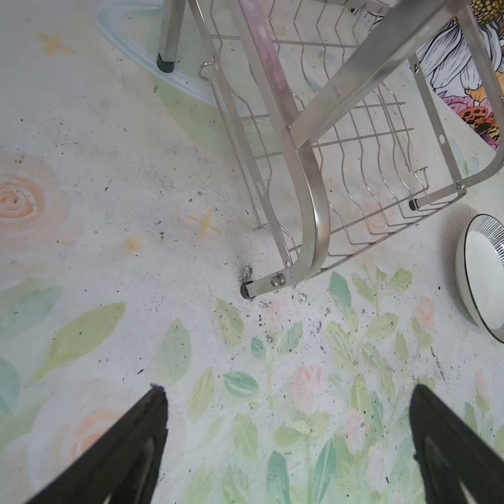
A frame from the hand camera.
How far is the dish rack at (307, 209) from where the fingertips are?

About 9.1 centimetres.

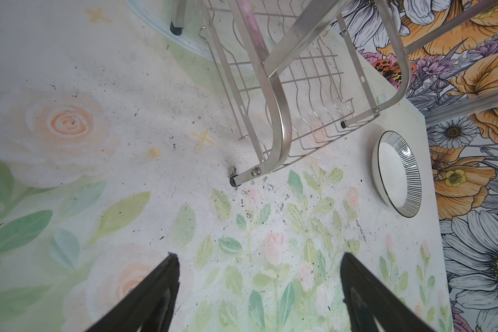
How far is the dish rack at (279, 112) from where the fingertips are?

About 9.9 centimetres.

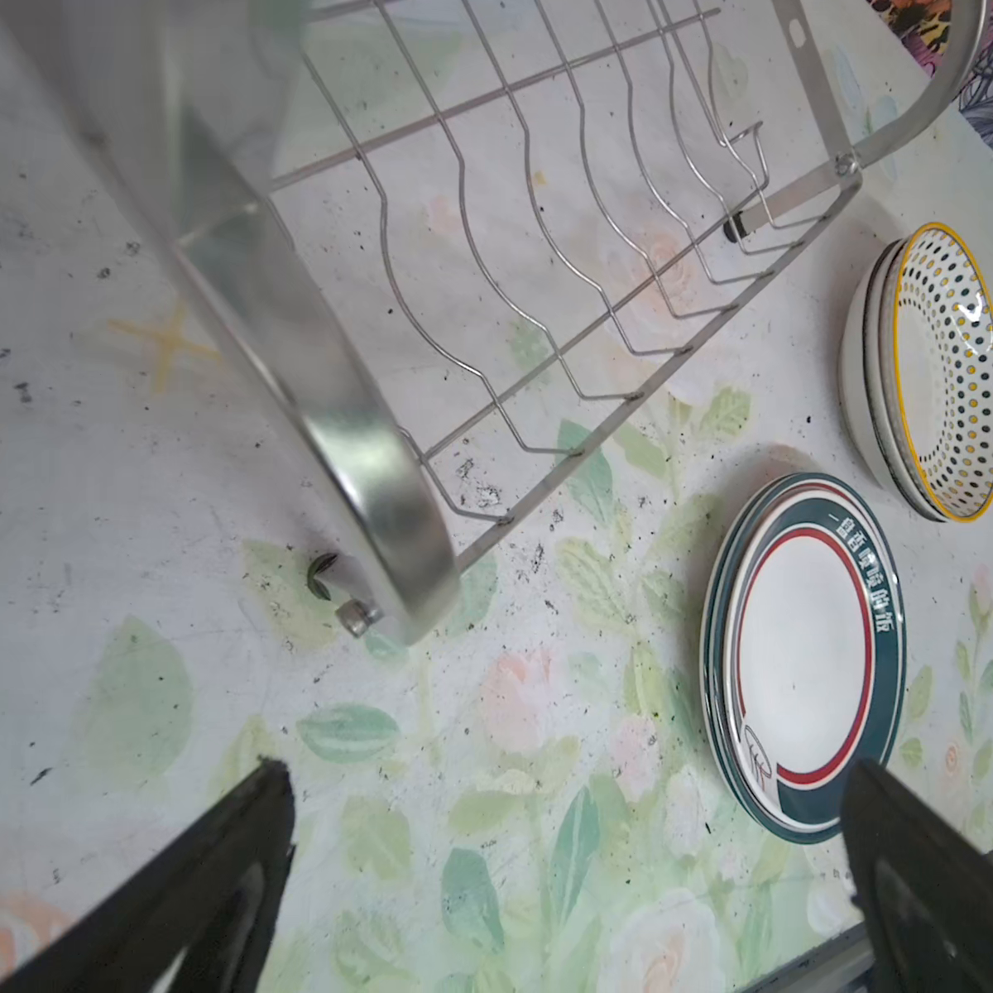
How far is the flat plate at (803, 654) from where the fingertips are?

About 29.4 centimetres.

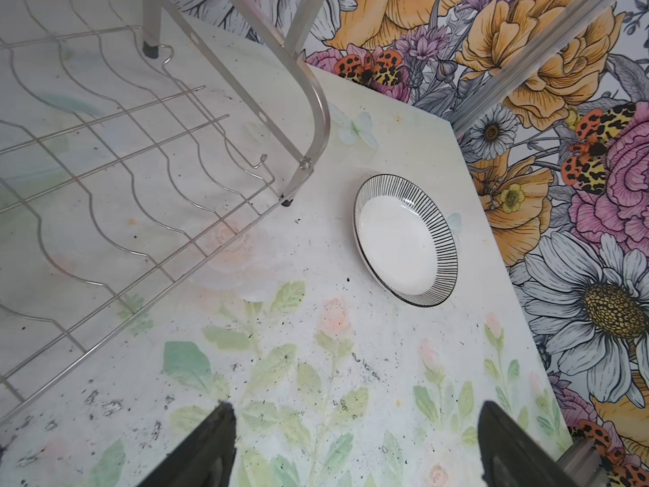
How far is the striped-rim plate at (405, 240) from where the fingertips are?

About 40.6 centimetres.

